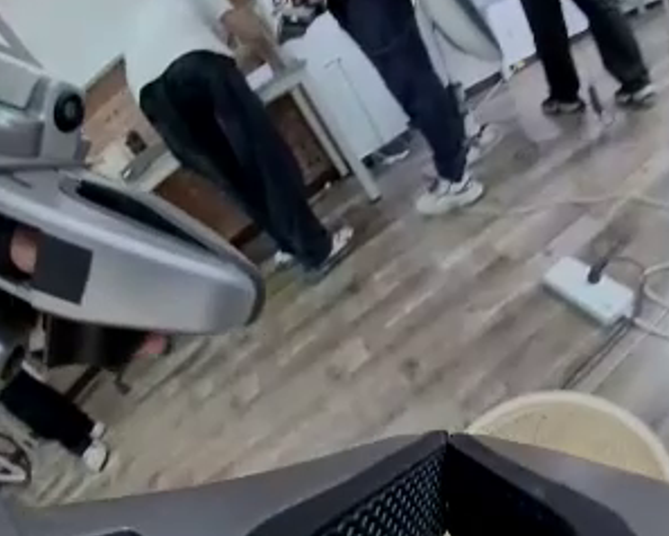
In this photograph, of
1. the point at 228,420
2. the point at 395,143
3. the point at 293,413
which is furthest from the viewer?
the point at 395,143

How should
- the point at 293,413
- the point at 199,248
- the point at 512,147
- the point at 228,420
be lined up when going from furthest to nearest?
the point at 512,147, the point at 228,420, the point at 293,413, the point at 199,248

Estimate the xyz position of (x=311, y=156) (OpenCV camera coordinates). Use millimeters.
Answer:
(-171, -743, 2283)

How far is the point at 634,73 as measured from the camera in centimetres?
96.4

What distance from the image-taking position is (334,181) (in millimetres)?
2376

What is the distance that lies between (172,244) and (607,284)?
801 millimetres

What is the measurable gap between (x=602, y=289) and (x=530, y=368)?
0.247m

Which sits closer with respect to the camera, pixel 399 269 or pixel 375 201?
pixel 399 269

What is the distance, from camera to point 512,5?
192.0 centimetres

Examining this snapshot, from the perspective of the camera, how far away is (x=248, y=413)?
1.103 metres

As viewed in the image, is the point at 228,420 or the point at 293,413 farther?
the point at 228,420

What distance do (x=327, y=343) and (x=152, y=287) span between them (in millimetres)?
1036

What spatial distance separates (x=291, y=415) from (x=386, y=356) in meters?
0.335

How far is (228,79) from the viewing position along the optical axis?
3.428 ft

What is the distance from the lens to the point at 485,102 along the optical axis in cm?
203.7

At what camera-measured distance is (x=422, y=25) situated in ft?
3.100

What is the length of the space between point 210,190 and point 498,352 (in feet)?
6.638

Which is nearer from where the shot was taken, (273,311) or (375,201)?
(273,311)

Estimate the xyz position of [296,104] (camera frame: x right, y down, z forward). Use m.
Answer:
(-0.283, -1.027, 2.110)

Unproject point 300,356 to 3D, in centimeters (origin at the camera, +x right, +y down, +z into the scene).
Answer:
(-11.9, 29.5, 115.2)

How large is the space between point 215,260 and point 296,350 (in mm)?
1117

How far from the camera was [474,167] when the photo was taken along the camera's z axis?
55.72 inches

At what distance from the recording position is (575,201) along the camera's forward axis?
34.00 inches
